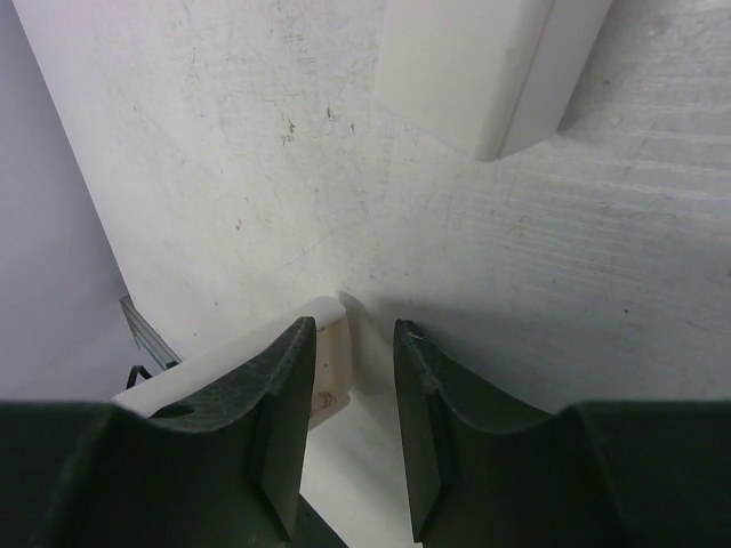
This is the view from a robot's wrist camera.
How far is pixel (547, 323) from pixel (607, 160)? I need it in centimetres.
Answer: 4.1 cm.
Estimate depth: pixel (410, 207). I need it in centimetres.
Answer: 12.7 cm.
Who is nearer to the camera, pixel (528, 297) or pixel (607, 160)?
Answer: Pixel (607, 160).
Pixel (247, 283) is how far from the camera? I need it in centimetres.
Answer: 24.8 cm.
Which of these is closer to the viewer: pixel (197, 66) or pixel (547, 323)?
Answer: Pixel (547, 323).
what depth is pixel (723, 279) at
I need it in centimetres.
Answer: 7.5 cm.
how far away is pixel (410, 207) from pixel (247, 283)
I need it in centimetres.
Answer: 14.5 cm.
